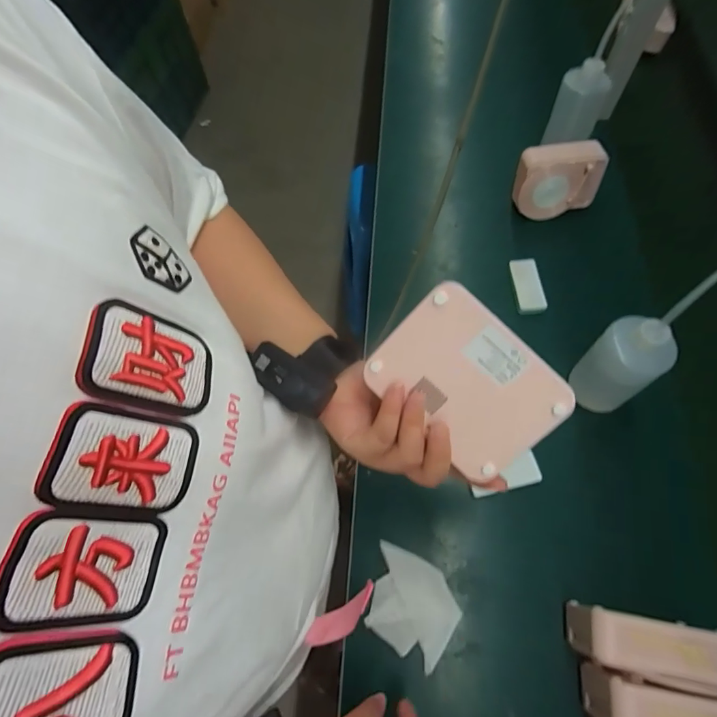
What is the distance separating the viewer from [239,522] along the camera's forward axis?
0.747 ft

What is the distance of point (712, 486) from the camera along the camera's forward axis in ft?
2.028

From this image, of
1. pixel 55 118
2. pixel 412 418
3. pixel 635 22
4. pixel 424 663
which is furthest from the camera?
pixel 635 22

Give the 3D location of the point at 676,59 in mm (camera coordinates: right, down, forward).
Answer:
(620, -583, 865)

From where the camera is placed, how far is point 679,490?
0.620 metres

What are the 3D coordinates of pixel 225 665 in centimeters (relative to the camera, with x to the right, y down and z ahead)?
(-6.5, 15.1, 21.8)

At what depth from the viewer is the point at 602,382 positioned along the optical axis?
0.542m

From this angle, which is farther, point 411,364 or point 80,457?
point 411,364

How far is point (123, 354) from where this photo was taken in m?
0.175

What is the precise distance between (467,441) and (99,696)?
24.9 cm

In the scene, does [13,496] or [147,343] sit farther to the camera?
[147,343]

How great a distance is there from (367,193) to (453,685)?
1.072 metres

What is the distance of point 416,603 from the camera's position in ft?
1.720

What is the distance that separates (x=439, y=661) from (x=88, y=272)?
0.544 meters

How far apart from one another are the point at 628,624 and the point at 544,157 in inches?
24.38

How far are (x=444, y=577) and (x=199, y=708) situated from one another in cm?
39.1

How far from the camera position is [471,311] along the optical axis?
30.4 cm

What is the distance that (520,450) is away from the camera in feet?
1.044

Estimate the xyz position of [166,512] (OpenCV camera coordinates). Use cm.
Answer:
(-8.2, 6.6, 19.0)

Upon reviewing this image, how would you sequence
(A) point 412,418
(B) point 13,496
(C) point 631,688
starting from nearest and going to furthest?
(B) point 13,496, (A) point 412,418, (C) point 631,688

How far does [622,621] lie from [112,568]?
464mm

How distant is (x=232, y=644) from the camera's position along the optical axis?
0.225 metres

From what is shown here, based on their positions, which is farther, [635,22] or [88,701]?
[635,22]
